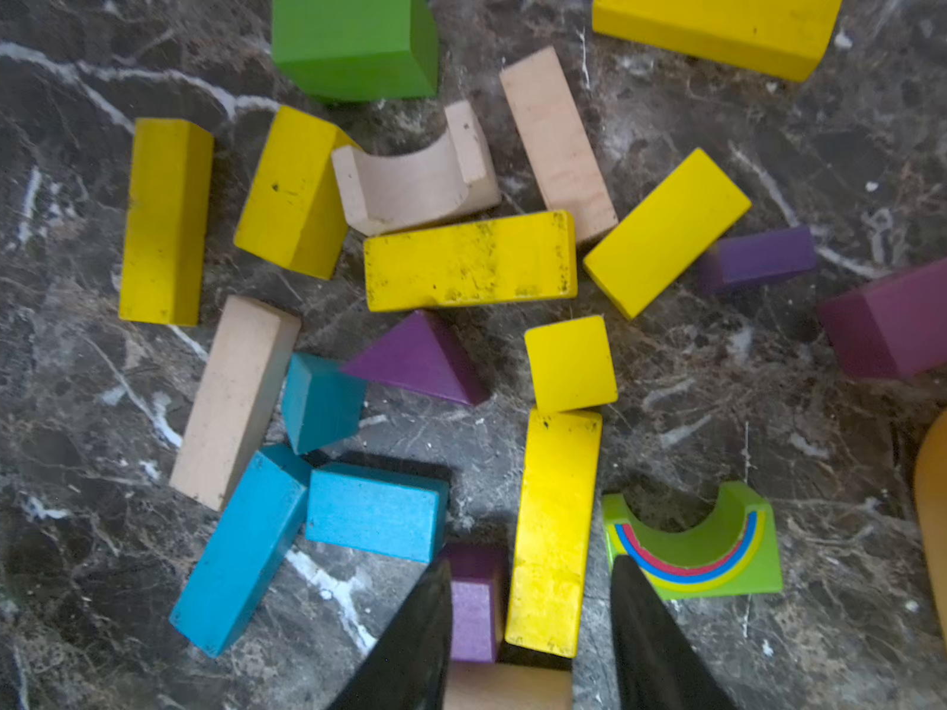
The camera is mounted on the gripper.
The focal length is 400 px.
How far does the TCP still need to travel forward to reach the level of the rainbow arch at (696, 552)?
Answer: 0.040 meters
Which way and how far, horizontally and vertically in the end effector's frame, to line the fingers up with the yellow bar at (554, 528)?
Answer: right 0.009 meters, down 0.044 meters
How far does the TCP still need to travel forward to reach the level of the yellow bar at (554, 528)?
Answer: 0.052 meters
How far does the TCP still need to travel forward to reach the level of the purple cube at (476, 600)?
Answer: 0.033 meters
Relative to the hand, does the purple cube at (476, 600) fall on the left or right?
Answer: left
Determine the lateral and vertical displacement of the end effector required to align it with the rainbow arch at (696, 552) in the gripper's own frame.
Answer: right 0.061 meters, down 0.041 meters
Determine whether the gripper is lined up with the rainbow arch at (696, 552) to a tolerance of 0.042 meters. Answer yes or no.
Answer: no
